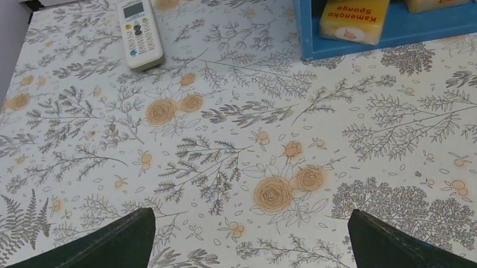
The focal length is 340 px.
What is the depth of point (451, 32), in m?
0.38
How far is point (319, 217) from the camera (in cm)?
32.8
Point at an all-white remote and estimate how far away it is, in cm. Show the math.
Pixel: (137, 21)
Edge pixels: (123, 37), (156, 29)
Size in the image = √((156 − 123)² + (37 − 29)²) = 34 px
Real size ≈ 4.7 cm
Depth = focal length × real size / size in the image = 340 × 4.7 / 34 = 47.0 cm
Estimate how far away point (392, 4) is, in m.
0.41
